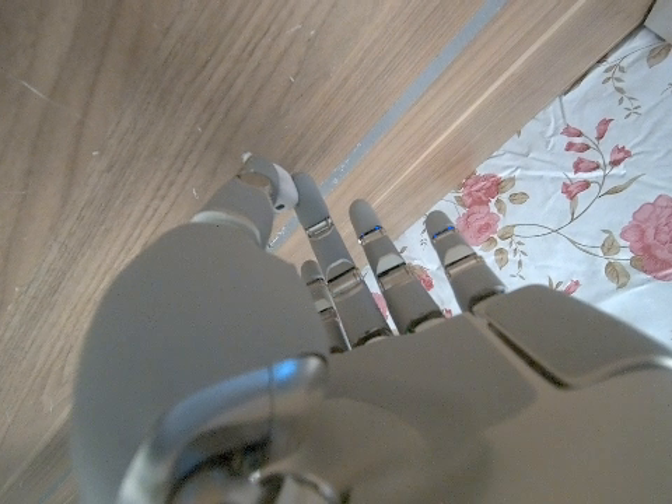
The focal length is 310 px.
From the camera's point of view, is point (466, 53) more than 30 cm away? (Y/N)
N
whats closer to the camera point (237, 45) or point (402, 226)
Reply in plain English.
In the depth comparison of point (237, 45) and point (402, 226), the closer one is point (237, 45).
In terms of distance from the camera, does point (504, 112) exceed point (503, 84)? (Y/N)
Y
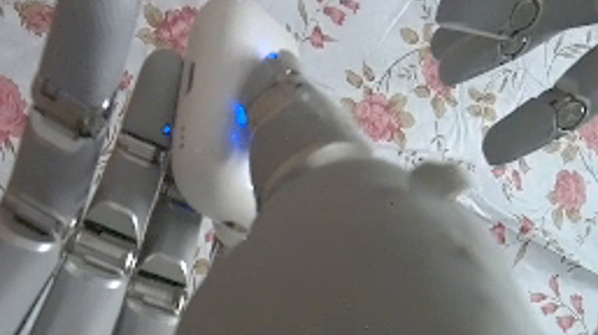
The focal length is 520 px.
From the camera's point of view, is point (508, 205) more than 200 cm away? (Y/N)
N
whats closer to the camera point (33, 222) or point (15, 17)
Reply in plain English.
In the depth comparison of point (33, 222) and point (15, 17), the closer one is point (33, 222).
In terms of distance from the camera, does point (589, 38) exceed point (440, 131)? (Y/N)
Y
